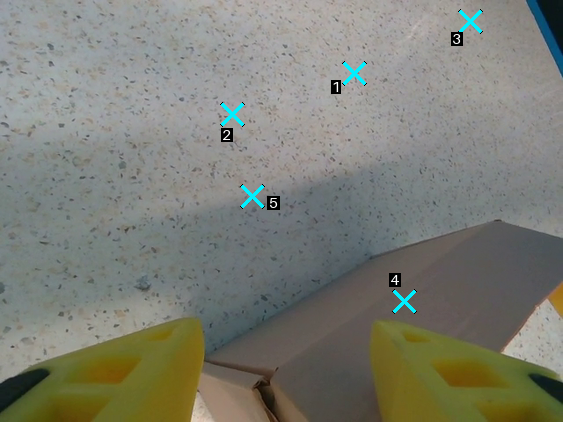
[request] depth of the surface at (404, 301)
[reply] ~0.138 metres.
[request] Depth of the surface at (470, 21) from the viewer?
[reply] ~0.448 metres.
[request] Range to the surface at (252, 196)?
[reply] ~0.234 metres.
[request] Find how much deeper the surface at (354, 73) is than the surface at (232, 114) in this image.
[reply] ~0.070 metres.
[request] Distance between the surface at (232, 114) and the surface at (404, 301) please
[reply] ~0.174 metres.
